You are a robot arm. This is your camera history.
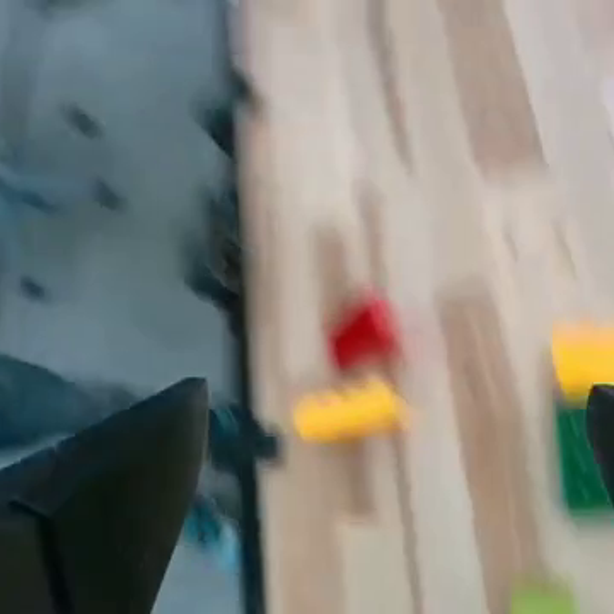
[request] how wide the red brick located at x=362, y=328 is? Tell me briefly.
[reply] About 4.7 cm, judging by the image.
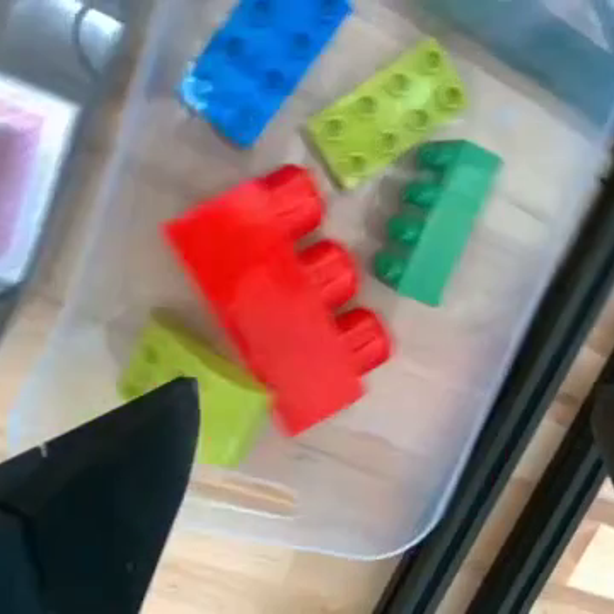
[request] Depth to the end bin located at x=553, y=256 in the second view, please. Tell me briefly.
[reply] Approximately 27.2 cm.
